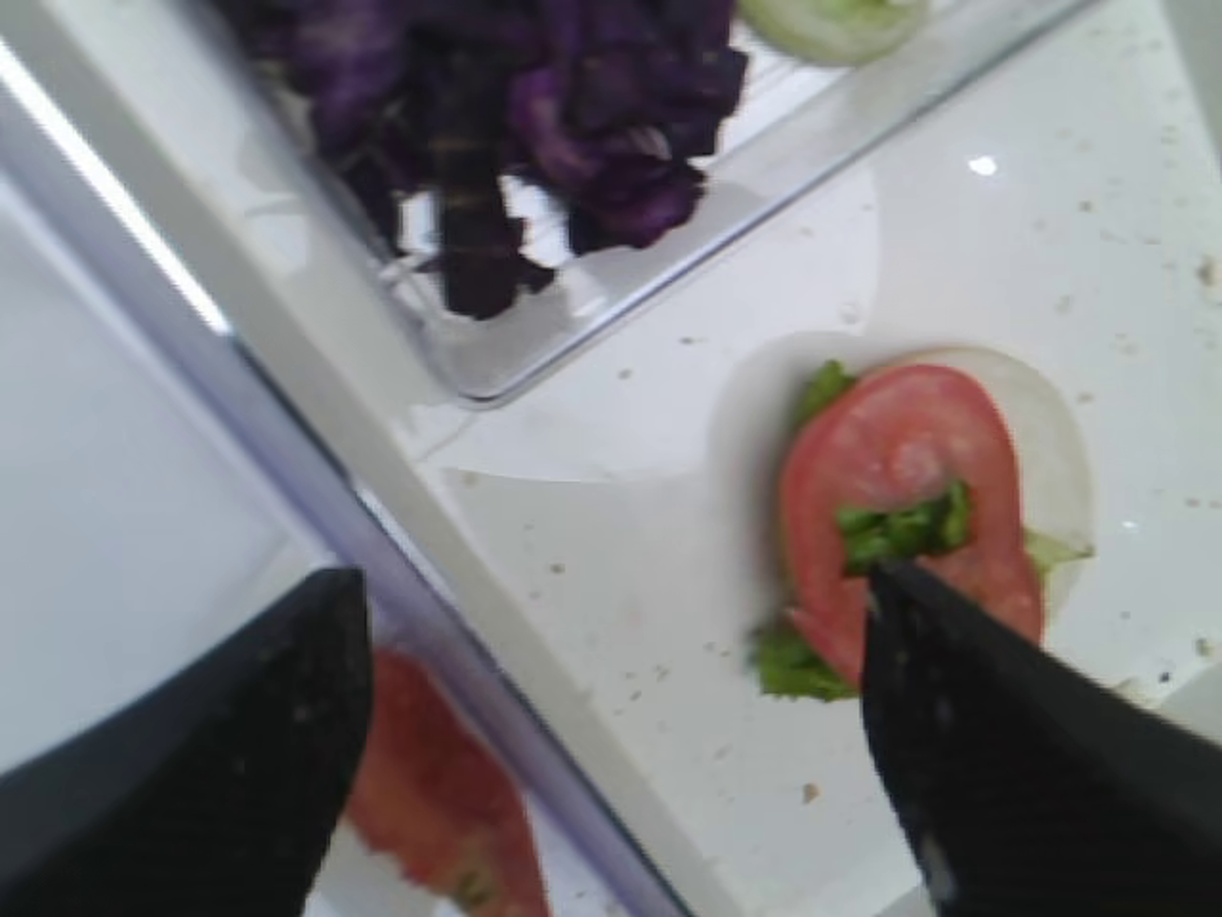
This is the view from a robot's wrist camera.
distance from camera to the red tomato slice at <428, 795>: 188 mm
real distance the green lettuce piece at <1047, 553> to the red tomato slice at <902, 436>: 63 mm
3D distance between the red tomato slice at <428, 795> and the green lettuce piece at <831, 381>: 133 mm
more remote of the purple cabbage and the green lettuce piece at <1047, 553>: the green lettuce piece
